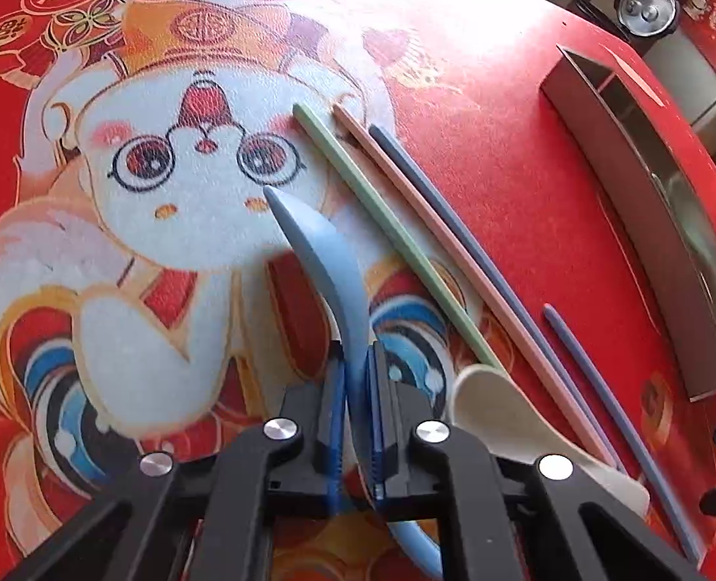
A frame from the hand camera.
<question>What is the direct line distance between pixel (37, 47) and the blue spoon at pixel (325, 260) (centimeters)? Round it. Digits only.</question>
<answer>21</answer>
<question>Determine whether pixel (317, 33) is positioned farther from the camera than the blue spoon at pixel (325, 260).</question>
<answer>Yes.</answer>
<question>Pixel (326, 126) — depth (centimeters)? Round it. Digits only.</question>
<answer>18</answer>
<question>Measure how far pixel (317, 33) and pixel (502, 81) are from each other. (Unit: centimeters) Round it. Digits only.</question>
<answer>14</answer>
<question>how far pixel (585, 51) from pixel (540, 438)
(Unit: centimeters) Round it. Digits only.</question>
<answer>48</answer>
